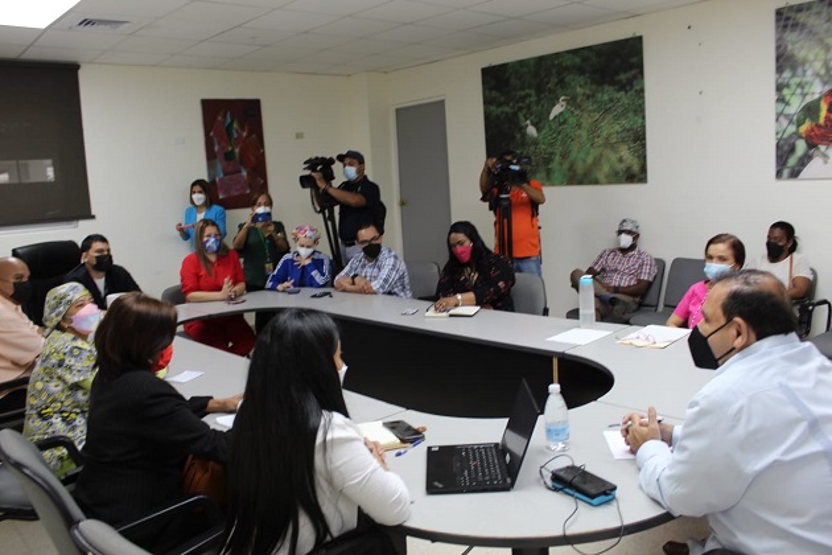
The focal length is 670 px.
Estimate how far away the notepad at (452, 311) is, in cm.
369.7
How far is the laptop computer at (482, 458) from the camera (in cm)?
176.3
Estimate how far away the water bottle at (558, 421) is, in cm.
192.3
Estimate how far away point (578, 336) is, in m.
3.059
